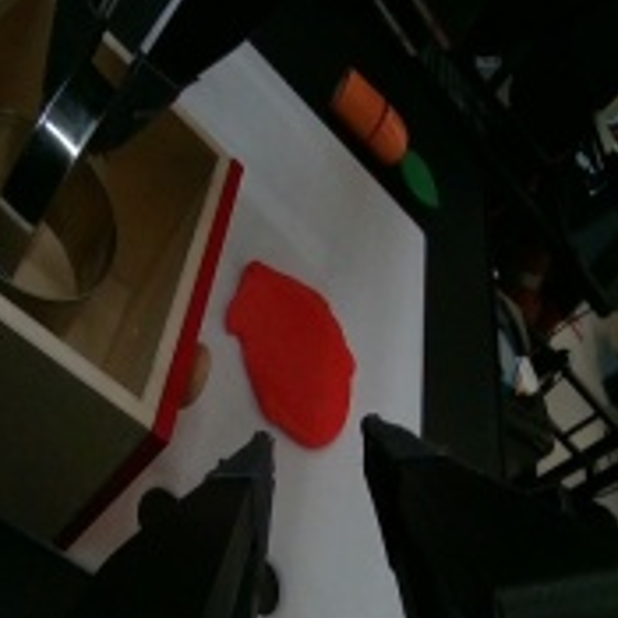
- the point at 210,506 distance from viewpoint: 10 centimetres
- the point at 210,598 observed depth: 7 centimetres
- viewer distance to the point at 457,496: 10 centimetres
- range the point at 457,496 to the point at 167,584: 5 centimetres
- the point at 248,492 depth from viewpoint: 11 centimetres
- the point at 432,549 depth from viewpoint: 9 centimetres
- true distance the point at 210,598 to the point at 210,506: 3 centimetres
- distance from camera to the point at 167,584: 8 centimetres
